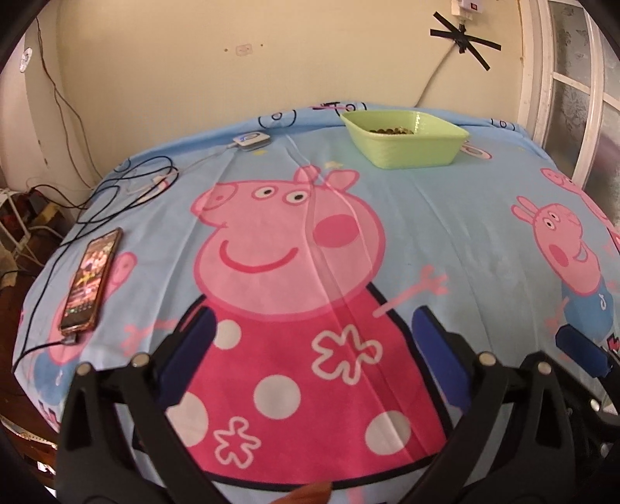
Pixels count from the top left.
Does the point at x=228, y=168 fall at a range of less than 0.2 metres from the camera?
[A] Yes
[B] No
B
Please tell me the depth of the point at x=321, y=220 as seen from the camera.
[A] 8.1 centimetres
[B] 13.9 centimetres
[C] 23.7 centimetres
C
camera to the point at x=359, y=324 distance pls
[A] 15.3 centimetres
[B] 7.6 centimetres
A
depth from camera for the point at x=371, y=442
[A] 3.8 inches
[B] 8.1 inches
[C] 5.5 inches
A
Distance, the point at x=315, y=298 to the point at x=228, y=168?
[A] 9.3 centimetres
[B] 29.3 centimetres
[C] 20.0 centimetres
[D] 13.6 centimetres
B
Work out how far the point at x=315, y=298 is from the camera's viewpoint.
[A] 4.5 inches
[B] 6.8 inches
B
